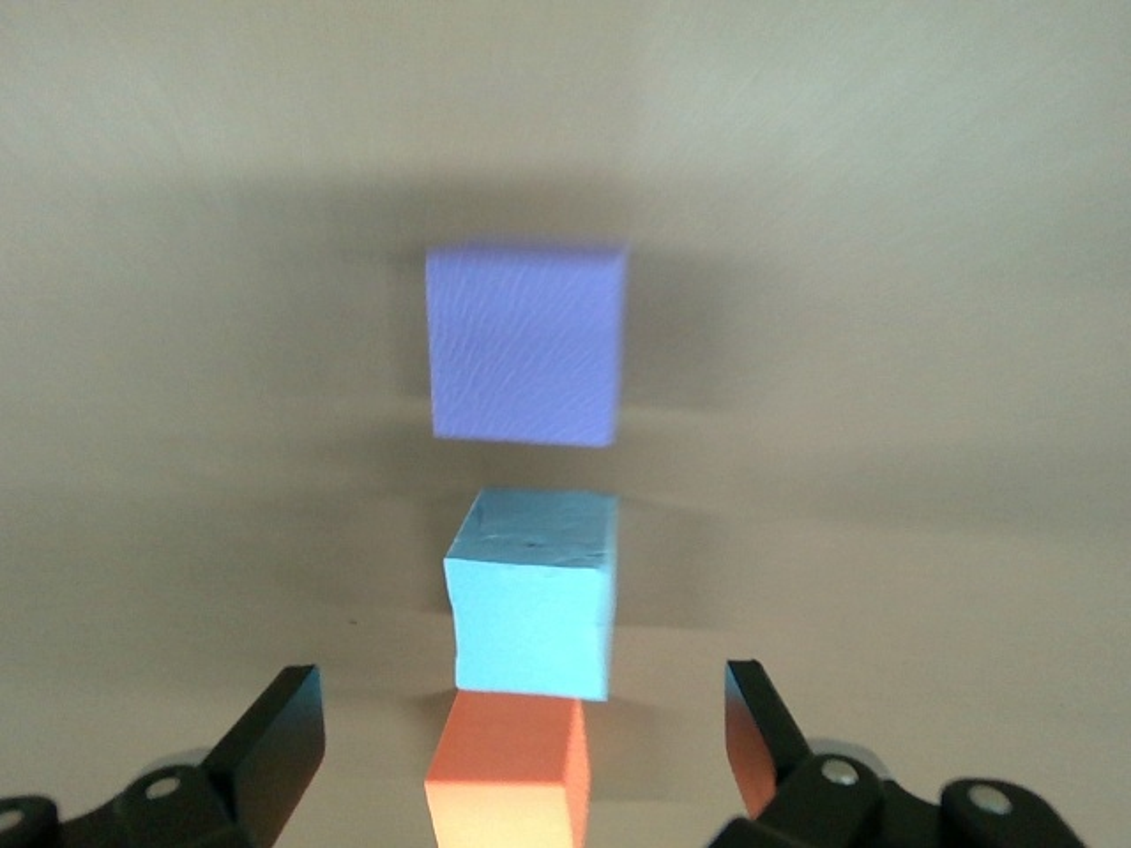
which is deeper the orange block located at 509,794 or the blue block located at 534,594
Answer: The orange block
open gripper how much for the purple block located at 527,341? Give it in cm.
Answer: 6.1 cm
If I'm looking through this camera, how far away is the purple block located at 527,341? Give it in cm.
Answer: 21.4 cm
